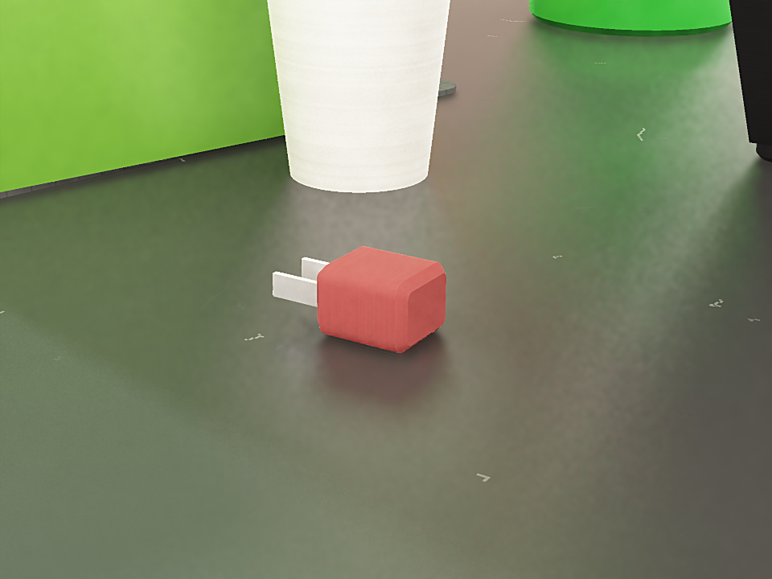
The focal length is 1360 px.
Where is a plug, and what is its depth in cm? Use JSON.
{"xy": [371, 297], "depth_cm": 32.7}
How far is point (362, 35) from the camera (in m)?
0.430
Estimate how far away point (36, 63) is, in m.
0.441
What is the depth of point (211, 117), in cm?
49.1
